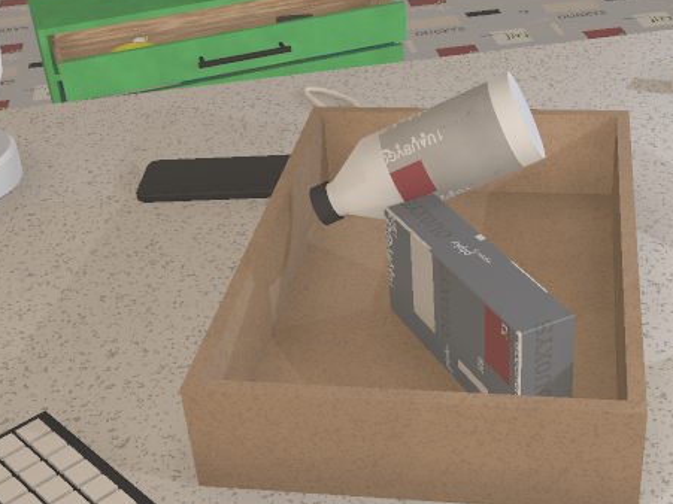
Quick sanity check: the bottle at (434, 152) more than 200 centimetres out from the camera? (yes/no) no
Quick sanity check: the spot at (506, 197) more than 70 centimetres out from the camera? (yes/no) yes
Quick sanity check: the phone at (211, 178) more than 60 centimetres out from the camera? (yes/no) yes
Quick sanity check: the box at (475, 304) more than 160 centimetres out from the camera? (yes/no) no
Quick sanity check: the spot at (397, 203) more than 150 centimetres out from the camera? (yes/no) no
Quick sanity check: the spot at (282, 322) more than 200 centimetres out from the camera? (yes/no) no
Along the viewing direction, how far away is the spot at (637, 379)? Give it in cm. 62.4
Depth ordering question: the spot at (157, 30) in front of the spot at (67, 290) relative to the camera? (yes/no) no
